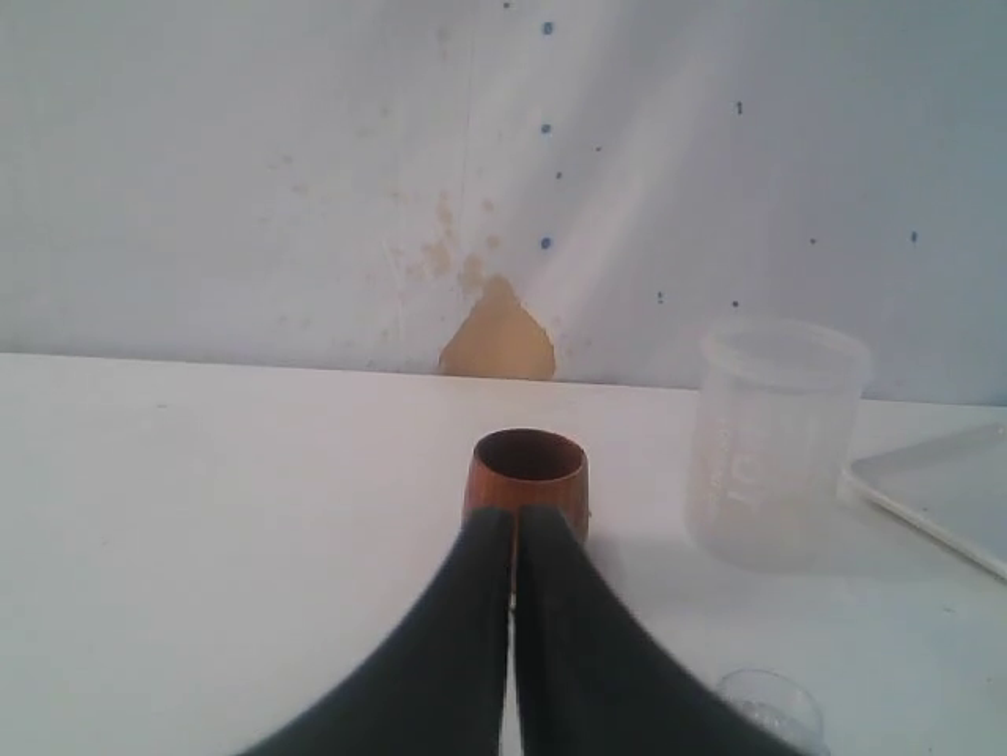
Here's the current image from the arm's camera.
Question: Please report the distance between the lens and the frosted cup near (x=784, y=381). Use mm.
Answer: It's roughly 444 mm from the lens.

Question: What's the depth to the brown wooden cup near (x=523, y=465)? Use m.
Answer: 0.478 m from the camera.

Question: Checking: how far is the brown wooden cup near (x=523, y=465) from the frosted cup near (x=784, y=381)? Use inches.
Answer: About 6.3 in.

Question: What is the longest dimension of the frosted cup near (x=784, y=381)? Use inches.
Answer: Around 6.4 in, longest side.

